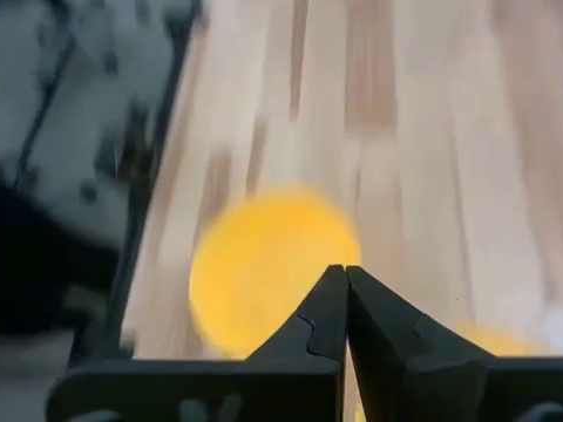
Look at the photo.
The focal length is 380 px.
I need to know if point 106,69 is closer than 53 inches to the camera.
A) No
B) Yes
A
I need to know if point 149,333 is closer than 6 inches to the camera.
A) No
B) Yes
A
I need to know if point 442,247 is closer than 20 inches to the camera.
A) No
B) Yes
B
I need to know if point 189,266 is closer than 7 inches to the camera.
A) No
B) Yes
A
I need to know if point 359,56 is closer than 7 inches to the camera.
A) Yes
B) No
B
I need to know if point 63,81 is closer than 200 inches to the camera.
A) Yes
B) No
A
